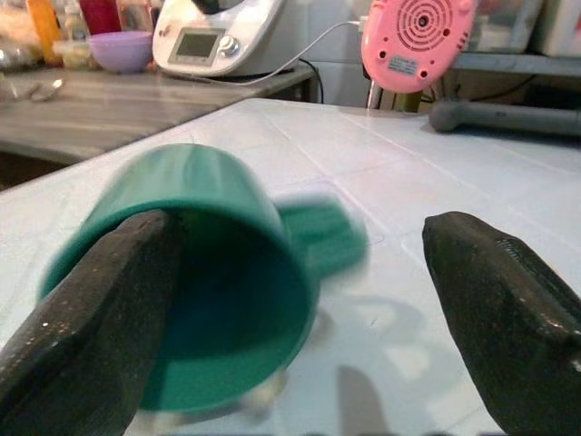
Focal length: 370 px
- Say whether point (283, 128) sits closer to the lens than point (23, 226) does.
- no
- Say whether point (439, 408) sits closer to the lens than point (465, 350) does.
- no
- Say whether point (491, 355) sits closer to the lens than point (486, 165) does.
- yes
